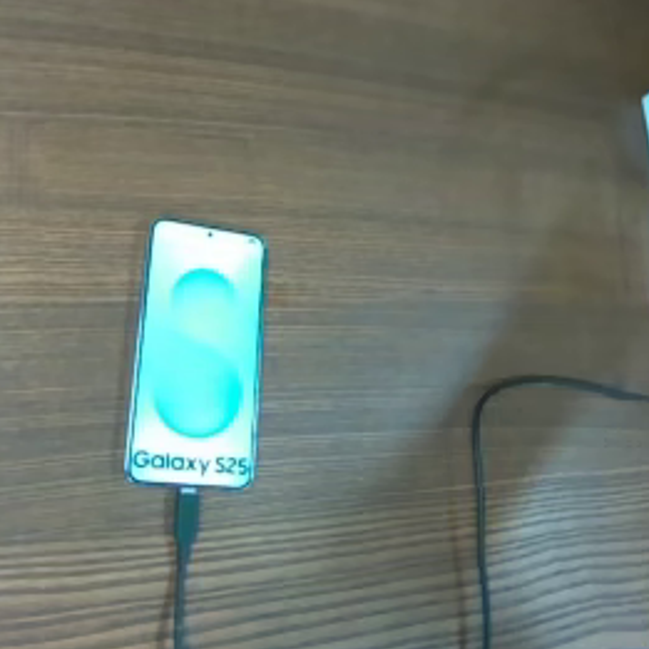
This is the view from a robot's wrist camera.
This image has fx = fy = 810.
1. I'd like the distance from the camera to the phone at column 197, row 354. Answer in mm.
444 mm, roughly.
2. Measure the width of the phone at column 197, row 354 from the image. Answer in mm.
Best guess: 68 mm.
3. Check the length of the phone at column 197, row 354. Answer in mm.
143 mm or so.
